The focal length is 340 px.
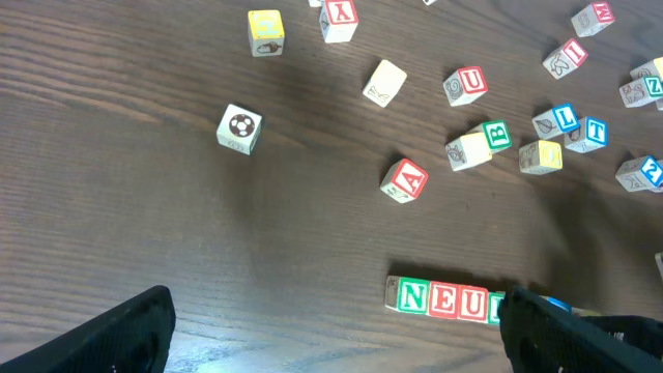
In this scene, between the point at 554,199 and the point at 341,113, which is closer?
the point at 341,113

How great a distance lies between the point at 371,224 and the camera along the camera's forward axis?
0.333m

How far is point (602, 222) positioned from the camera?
0.402 meters

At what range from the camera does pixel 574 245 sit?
385 mm

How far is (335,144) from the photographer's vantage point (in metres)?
0.341

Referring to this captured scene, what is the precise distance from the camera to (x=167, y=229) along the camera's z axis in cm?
28.8

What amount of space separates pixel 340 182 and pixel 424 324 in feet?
0.525

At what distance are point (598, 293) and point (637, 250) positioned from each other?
8.6cm

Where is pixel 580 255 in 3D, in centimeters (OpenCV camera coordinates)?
(28.5, 7.9, 38.4)

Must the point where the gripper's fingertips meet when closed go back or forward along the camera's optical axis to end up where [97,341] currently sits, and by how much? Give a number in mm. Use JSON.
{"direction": "back", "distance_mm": 26}

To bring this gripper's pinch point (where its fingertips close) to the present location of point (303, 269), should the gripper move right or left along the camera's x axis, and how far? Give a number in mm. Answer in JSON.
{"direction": "left", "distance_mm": 27}

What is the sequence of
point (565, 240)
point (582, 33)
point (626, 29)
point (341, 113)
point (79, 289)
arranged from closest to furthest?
point (79, 289), point (341, 113), point (565, 240), point (582, 33), point (626, 29)

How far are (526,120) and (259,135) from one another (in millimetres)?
317

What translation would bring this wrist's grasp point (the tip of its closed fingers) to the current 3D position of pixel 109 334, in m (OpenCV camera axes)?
(-0.047, -0.002, -0.024)

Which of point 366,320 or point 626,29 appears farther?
point 626,29

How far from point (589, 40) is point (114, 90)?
1.928 ft

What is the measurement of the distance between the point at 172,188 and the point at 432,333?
0.913 feet

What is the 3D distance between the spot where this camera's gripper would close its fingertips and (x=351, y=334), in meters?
0.235

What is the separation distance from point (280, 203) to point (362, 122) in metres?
0.121

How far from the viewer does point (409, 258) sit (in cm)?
33.5

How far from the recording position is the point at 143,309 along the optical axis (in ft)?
0.273

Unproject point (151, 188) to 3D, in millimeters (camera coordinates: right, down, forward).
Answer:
(-159, 1, 292)

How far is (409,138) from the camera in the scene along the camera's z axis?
14.25 inches

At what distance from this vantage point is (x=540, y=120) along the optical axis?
0.396 metres

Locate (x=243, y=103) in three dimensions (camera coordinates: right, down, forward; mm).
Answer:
(-87, -82, 327)

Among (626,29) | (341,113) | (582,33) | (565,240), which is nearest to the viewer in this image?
(341,113)
